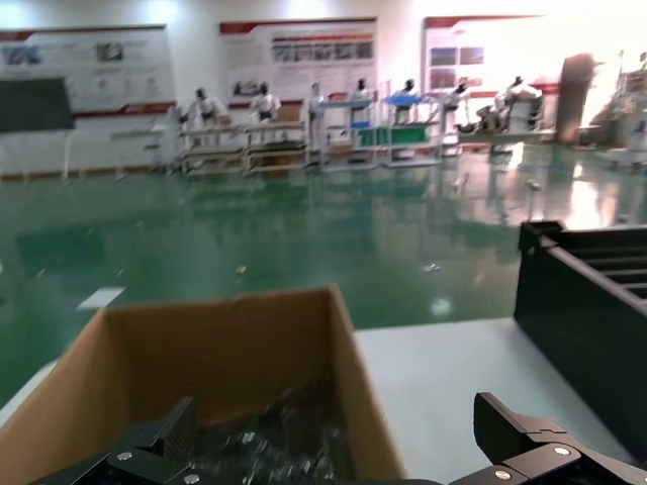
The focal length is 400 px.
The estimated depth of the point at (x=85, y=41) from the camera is 5.494 m.
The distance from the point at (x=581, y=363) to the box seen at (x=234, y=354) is 0.396 m.
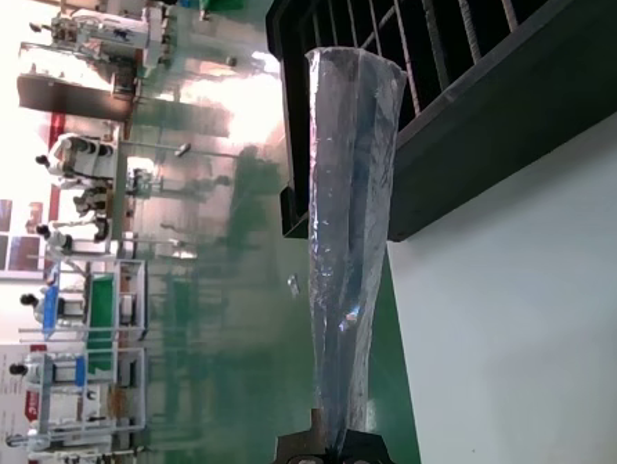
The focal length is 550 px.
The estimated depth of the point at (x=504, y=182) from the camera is 0.549 m.
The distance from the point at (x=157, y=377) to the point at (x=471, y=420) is 5.451 m.
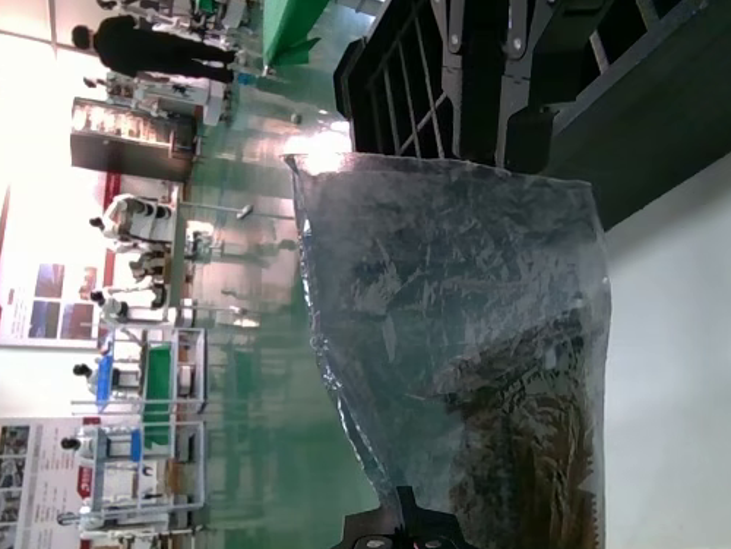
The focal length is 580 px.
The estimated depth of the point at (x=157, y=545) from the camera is 5.523 m.
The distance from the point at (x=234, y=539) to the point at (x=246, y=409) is 1.083 m.
